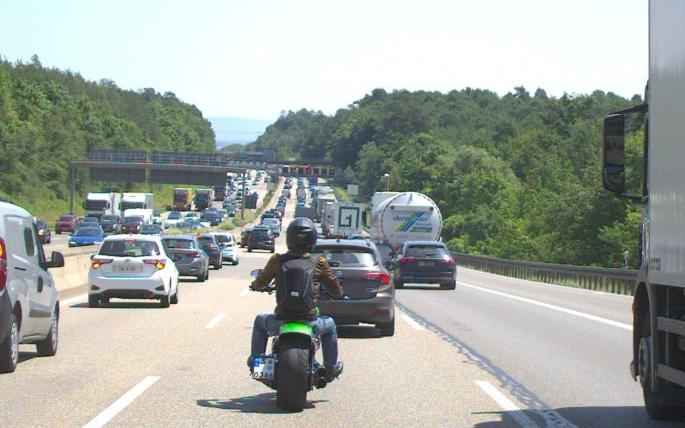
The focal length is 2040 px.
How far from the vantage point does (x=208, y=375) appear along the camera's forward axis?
21.9 metres

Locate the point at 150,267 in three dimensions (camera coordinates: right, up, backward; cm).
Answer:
(-386, -107, -4110)

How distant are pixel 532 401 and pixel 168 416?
13.3ft

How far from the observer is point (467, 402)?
1910cm

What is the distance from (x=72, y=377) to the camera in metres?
21.5

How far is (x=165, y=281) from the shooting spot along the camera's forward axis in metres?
41.0

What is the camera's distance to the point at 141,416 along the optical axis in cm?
1696

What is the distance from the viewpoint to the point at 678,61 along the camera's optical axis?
15.8m

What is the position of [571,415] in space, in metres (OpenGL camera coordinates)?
(1.99, -1.74, -17.72)

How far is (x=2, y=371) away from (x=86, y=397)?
11.0 feet

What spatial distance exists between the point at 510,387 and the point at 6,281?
5308mm

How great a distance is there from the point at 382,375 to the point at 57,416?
6249 mm

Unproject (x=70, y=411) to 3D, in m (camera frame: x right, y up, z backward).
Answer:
(-2.33, -1.68, -17.52)

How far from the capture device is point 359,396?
773 inches

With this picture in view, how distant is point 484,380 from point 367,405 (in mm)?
3745

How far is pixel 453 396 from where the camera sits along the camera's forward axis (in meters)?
19.8

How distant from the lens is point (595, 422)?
1704 centimetres

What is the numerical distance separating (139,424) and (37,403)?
2075 mm
